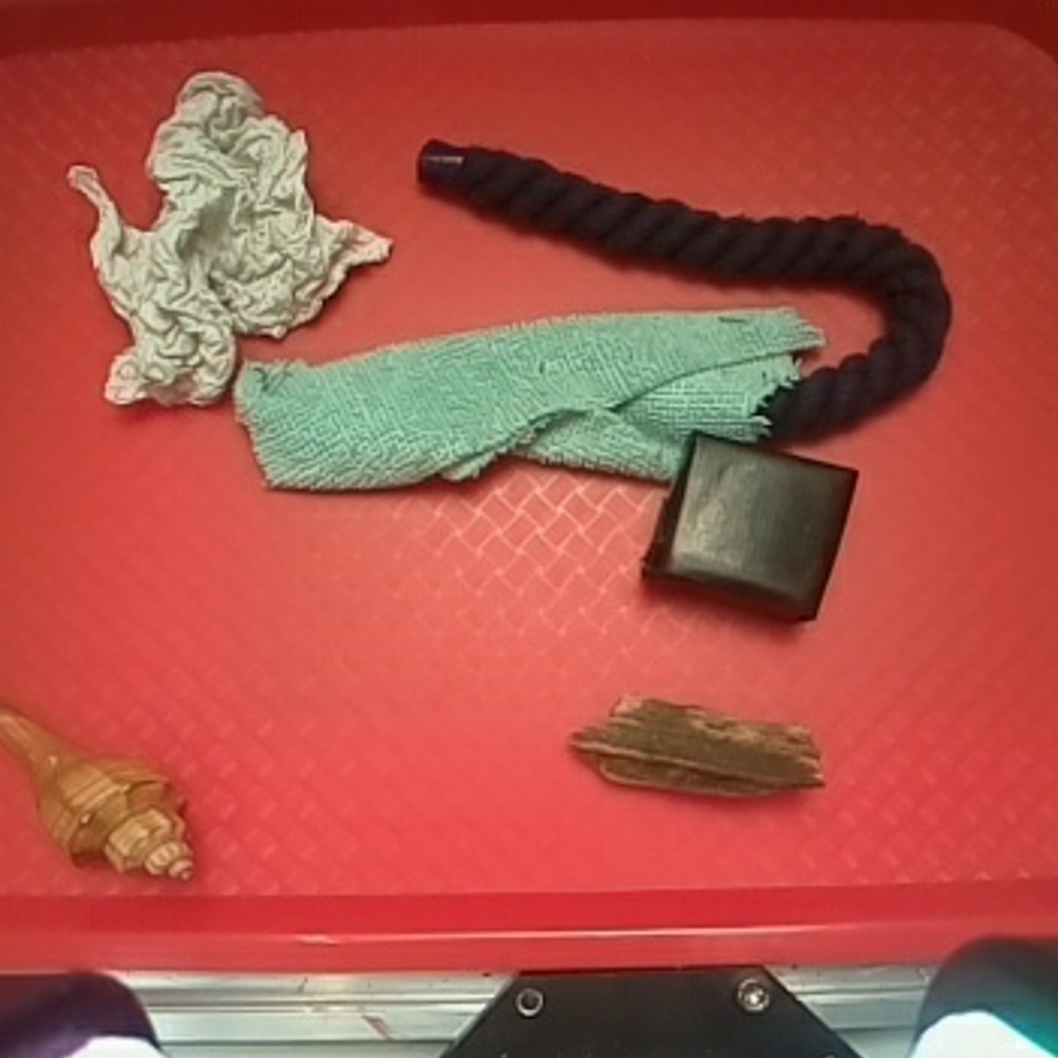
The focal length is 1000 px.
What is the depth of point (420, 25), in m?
0.286
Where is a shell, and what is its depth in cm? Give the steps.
Location: (91, 797)
Endpoints: (58, 844), (95, 758)
Span in pixels = √((95 - 58)² + (844 - 758)²) = 94 px
True span ≈ 2.4 cm
Depth = focal length × true span / span in pixels = 1000 × 2.4 / 94 = 25.5 cm
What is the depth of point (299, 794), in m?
0.273
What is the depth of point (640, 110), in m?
0.283
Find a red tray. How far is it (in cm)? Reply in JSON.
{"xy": [411, 637], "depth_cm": 27.5}
